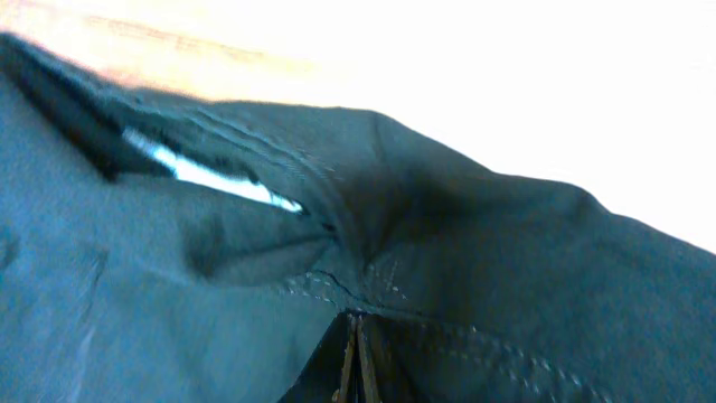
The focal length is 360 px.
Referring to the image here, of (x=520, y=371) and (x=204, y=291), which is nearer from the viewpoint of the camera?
(x=520, y=371)

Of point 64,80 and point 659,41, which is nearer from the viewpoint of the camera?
point 659,41

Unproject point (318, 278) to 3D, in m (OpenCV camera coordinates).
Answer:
(-0.014, 0.030, 0.141)

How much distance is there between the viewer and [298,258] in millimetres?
144

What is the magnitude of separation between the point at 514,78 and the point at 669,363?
0.357 feet

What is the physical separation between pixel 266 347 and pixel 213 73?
12.6cm

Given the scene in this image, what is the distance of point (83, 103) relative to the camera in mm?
181

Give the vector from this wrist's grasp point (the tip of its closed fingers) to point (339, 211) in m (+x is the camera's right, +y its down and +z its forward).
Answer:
(-0.006, -0.031, 0.044)

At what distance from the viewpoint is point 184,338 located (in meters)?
0.147

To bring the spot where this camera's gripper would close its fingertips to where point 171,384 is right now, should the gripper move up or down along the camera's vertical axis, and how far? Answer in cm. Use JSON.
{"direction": "down", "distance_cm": 3.8}

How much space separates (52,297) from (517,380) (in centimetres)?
19.9

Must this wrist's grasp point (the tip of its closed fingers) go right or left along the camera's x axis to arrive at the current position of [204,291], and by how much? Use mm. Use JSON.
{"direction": "left", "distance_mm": 63}

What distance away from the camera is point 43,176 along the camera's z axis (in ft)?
0.559

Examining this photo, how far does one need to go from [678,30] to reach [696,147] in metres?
0.044

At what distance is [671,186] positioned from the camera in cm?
12.4

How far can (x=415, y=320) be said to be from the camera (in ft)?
0.423

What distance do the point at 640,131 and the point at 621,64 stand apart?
0.087 feet

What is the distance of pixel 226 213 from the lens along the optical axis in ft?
0.505

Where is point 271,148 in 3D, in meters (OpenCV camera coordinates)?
(-0.034, -0.021, 0.148)

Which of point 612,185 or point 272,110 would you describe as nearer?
point 612,185

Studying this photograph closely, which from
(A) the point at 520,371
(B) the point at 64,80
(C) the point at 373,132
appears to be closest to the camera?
(A) the point at 520,371

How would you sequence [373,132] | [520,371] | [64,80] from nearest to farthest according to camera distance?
[520,371]
[373,132]
[64,80]

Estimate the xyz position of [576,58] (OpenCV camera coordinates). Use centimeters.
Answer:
(8.5, -5.4, 13.7)

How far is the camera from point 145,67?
0.594 feet

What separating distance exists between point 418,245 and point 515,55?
8.4 cm

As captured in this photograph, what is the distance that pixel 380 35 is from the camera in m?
0.156

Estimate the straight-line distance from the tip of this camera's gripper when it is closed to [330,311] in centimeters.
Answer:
4.4
